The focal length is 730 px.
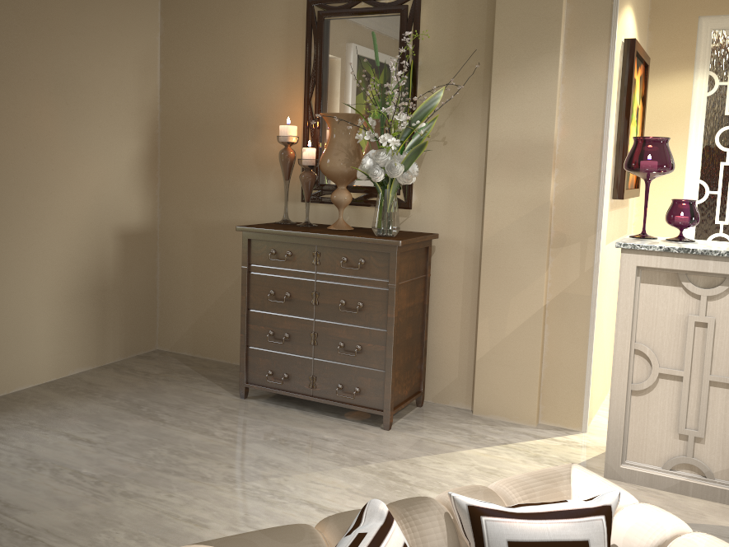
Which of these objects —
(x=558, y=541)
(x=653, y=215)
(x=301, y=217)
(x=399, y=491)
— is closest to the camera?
(x=558, y=541)

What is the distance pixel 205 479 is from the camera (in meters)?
2.57

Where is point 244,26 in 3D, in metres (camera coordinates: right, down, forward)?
(-0.62, -1.28, 3.72)

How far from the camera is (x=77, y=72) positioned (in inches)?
138

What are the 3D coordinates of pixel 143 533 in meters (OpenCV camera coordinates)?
(-0.65, 0.77, 2.20)

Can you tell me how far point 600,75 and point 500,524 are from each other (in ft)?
7.54

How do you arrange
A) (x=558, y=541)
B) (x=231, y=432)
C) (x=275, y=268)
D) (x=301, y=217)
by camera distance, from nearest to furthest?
(x=558, y=541) → (x=231, y=432) → (x=275, y=268) → (x=301, y=217)

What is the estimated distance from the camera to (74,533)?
2182 millimetres

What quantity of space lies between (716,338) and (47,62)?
3.06 metres

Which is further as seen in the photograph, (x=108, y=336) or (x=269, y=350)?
(x=108, y=336)

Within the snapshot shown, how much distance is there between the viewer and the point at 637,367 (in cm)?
265

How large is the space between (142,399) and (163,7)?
6.96 ft

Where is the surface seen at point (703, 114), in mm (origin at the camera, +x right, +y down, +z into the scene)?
(1772, -830, 3790)

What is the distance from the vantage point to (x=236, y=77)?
3777 mm

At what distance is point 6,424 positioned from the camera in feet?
9.85

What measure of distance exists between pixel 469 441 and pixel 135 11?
9.03ft

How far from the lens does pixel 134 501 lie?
7.85 feet

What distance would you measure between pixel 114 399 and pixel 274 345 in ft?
2.55

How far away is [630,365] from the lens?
264cm

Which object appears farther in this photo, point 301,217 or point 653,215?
point 653,215

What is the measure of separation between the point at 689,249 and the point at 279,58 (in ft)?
7.13

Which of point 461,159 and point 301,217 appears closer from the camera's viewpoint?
point 461,159

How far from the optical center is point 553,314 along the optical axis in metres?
3.17
